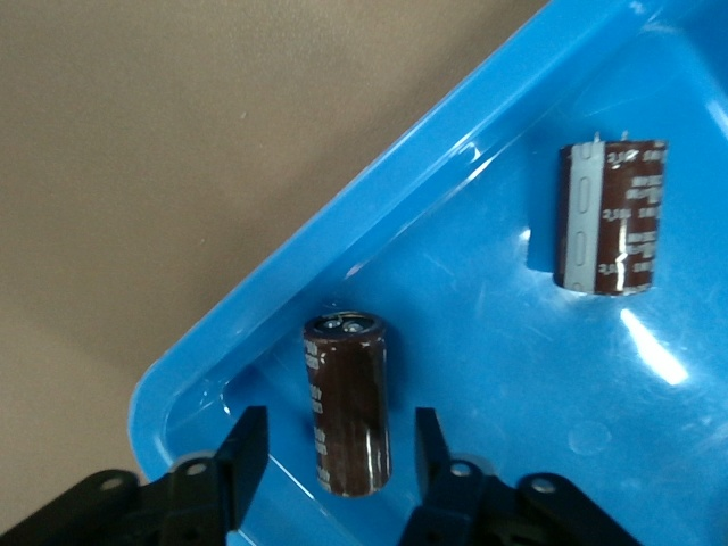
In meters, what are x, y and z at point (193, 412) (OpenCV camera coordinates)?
(-0.066, 0.051, 0.166)

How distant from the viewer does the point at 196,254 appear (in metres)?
0.172

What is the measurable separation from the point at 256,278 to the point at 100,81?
9.8 centimetres

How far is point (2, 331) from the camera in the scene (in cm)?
18.7

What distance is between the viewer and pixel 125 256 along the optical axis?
175mm

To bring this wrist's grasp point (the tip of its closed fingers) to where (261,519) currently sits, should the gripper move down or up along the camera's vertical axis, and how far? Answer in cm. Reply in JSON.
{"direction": "down", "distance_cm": 3.3}

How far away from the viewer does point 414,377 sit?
176 mm

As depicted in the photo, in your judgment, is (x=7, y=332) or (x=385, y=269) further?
(x=7, y=332)

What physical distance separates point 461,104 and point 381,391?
97 mm

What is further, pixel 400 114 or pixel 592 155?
pixel 400 114

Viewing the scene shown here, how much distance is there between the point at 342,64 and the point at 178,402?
0.131 meters

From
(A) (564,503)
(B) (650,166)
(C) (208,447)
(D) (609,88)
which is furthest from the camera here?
(C) (208,447)

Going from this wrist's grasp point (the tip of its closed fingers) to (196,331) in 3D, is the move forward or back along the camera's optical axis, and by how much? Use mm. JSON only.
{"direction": "back", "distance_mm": 19}

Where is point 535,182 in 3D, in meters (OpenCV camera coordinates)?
(0.059, -0.034, 0.155)

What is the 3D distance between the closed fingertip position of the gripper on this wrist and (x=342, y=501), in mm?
44

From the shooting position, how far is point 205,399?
0.550ft

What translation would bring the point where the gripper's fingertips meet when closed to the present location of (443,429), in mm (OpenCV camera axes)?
(41, 0, 16)

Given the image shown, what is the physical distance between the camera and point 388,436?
0.163 metres

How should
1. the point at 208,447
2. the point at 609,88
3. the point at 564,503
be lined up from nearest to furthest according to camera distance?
1. the point at 564,503
2. the point at 609,88
3. the point at 208,447

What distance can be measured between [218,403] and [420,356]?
83 mm

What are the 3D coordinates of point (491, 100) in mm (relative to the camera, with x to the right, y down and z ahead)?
(35, -49, 122)

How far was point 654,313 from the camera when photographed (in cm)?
16.3

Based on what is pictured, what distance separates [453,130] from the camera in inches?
4.89

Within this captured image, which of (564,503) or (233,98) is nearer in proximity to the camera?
(564,503)

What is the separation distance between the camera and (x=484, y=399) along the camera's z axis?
17.6 centimetres

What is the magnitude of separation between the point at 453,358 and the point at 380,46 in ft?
0.384
